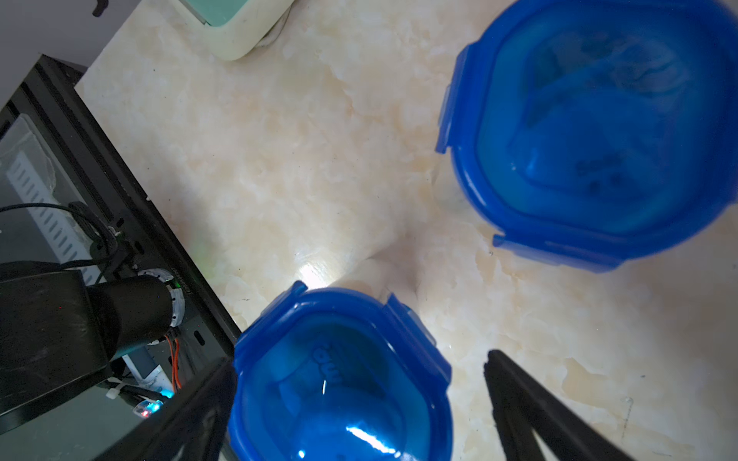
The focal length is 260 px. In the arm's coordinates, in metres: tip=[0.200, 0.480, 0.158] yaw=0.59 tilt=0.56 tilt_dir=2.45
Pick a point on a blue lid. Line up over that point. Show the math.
Blue lid: at (339, 382)
Going straight down, the gripper lands at: (361, 369)
Error right in the picture ≈ -0.007 m
Error up in the picture ≈ -0.003 m
Picture right, in the arm's axes = (cos(yaw), sin(yaw)) = (cos(0.59), sin(0.59)) = (0.831, 0.556)
Picture up, in the arm's axes = (-sin(yaw), cos(yaw)) = (-0.556, 0.831)
Move = error right * picture right + error up * picture up = -0.007 * (0.831, 0.556) + (-0.003) * (-0.556, 0.831) = (-0.004, -0.006) m
Goal = tip + move = (0.200, 0.480) + (-0.004, -0.006) = (0.196, 0.474) m
Distance to move = sqrt((-0.004)^2 + (-0.006)^2) = 0.007 m
Lined up before moving (within 0.02 m)? 0.007 < 0.02, so yes
